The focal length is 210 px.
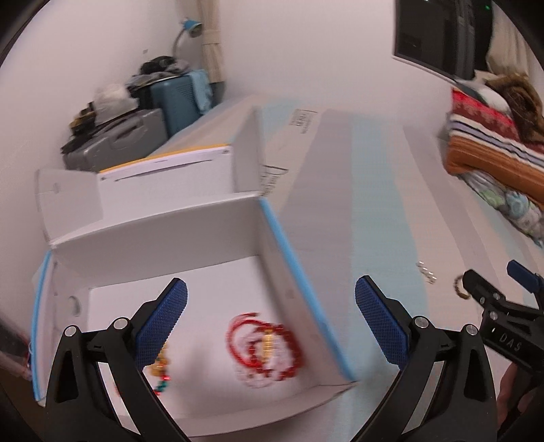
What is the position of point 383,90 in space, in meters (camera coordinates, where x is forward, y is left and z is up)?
(0.842, -0.608, 0.719)

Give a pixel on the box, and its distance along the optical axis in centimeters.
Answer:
(299, 272), 18.4 centimeters

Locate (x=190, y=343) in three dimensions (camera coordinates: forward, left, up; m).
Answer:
(0.227, 0.105, -0.157)

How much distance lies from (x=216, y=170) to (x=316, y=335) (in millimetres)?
396

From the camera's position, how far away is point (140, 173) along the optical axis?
1.298ft

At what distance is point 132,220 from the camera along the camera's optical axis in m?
0.214

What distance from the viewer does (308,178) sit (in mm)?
528

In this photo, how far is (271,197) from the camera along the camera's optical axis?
0.461m

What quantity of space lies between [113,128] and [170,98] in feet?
1.016

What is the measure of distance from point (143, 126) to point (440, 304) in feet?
3.431

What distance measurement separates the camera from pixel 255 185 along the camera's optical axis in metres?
0.282

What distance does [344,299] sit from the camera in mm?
280

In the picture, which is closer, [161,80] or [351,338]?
[351,338]

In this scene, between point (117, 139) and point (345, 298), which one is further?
point (117, 139)

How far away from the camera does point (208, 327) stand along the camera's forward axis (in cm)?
24.5

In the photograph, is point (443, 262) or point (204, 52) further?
point (204, 52)

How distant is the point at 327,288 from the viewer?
0.965ft

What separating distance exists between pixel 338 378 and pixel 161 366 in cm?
20.8
